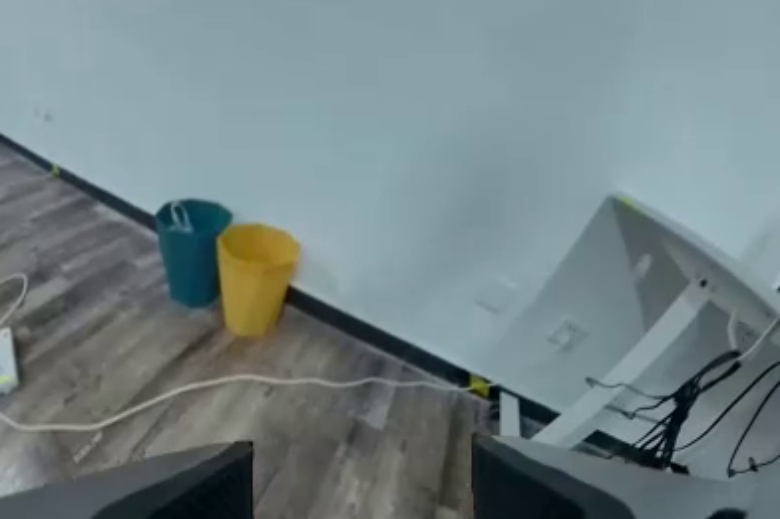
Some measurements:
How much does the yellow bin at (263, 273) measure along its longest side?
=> 0.355 m
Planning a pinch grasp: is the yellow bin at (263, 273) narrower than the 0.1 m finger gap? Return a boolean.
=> false
